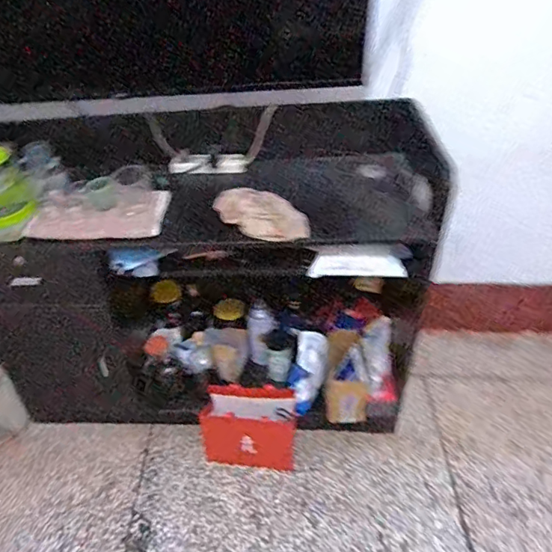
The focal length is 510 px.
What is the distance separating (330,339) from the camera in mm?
1617

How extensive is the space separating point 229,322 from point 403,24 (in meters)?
0.998

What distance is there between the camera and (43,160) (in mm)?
1322

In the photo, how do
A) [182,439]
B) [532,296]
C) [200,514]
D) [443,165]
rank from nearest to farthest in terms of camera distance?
1. [443,165]
2. [200,514]
3. [182,439]
4. [532,296]

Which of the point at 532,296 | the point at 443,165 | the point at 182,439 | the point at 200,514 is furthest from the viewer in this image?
the point at 532,296

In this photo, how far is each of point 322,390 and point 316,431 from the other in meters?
0.164

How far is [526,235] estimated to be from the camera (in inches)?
77.96

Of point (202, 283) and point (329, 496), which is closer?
point (329, 496)

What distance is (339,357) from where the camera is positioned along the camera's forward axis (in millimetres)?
1604

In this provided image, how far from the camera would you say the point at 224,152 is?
138.9cm

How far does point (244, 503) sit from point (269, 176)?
37.08 inches

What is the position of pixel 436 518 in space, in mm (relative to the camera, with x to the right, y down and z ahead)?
(435, 673, 1498)

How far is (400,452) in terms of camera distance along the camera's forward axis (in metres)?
1.633

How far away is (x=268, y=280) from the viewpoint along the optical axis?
65.10 inches

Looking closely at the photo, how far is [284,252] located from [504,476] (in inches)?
35.83

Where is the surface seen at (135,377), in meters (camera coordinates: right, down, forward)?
(-0.478, 0.342, 1.663)

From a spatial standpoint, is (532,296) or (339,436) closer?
(339,436)

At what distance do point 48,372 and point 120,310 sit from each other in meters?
0.319

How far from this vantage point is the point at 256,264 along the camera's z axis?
5.436 feet

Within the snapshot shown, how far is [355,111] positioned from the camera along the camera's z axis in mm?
1333

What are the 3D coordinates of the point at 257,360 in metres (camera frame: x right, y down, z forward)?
(-0.067, 0.279, 1.696)

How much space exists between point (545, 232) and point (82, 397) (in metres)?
1.722

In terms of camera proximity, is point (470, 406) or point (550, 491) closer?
point (550, 491)
